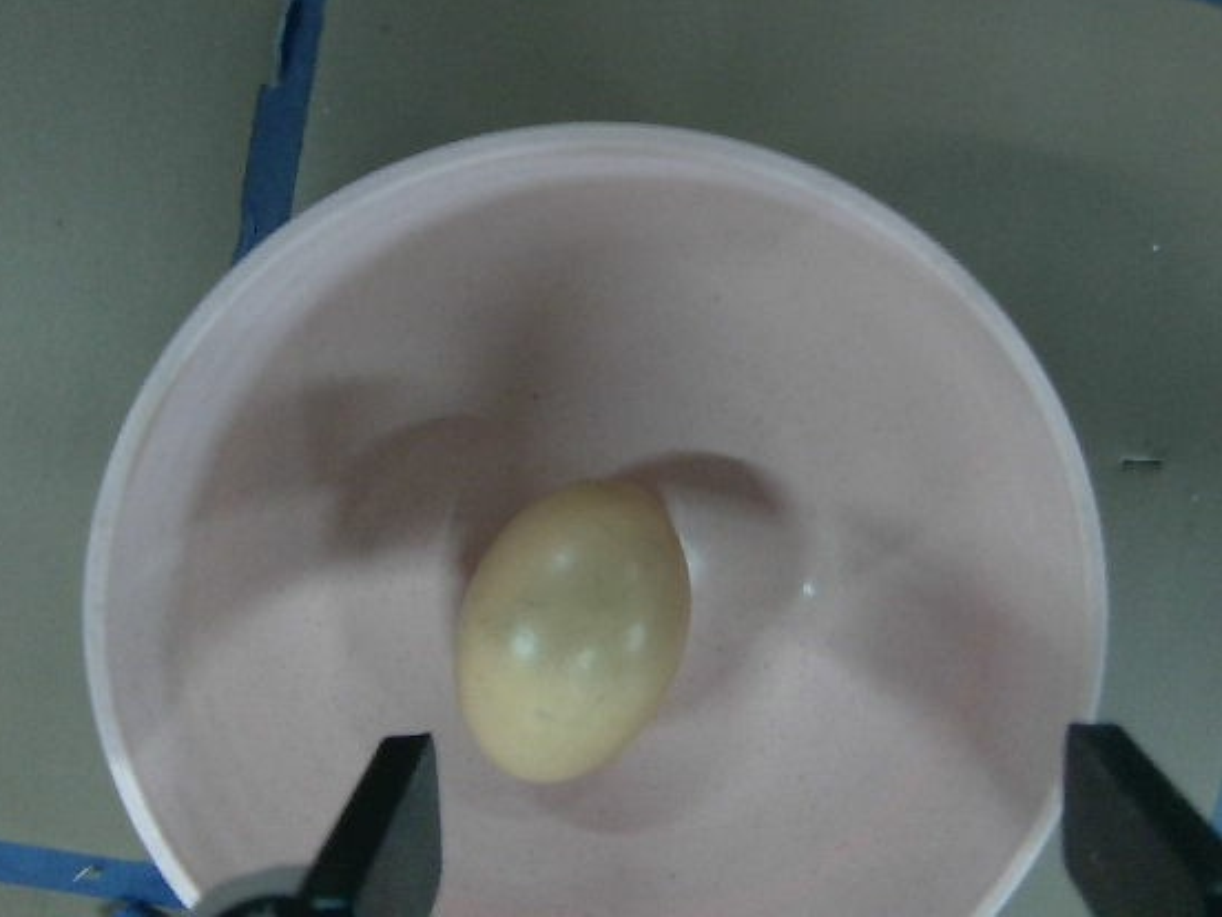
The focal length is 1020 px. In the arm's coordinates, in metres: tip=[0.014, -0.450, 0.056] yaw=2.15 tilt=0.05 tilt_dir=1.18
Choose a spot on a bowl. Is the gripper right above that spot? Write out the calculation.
Bowl: pixel (879, 408)
Spot straight below the gripper: (715, 623)
Offset right in the image ≈ 0.030 m
Offset up in the image ≈ 0.048 m
Image right, in the arm's axes = (cos(yaw), sin(yaw)) = (cos(2.15), sin(2.15)) = (-0.547, 0.837)
Image up, in the arm's axes = (-sin(yaw), cos(yaw)) = (-0.837, -0.547)
Move = offset right · image right + offset up · image up = 0.030 · (-0.547, 0.837) + 0.048 · (-0.837, -0.547) = (-0.057, -0.001) m
Target = tip + move = (0.014, -0.450) + (-0.057, -0.001) = (-0.043, -0.451) m
Length of the move = √((-0.057)² + (-0.001)²) = 0.057 m
Lined up (within 0.02 m)? 0.057 ≥ 0.02, so no
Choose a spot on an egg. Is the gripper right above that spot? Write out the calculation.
Egg: pixel (574, 625)
Spot straight below the gripper: (715, 623)
Offset right in the image ≈ -0.027 m
Offset up in the image ≈ 0.012 m
Image right, in the arm's axes = (cos(yaw), sin(yaw)) = (cos(2.15), sin(2.15)) = (-0.547, 0.837)
Image up, in the arm's axes = (-sin(yaw), cos(yaw)) = (-0.837, -0.547)
Move = offset right · image right + offset up · image up = -0.027 · (-0.547, 0.837) + 0.012 · (-0.837, -0.547) = (0.005, -0.029) m
Target = tip + move = (0.014, -0.450) + (0.005, -0.029) = (0.019, -0.479) m
Length of the move = √(0.005² + (-0.029)²) = 0.029 m
Lined up (within 0.02 m)? 0.029 ≥ 0.02, so no
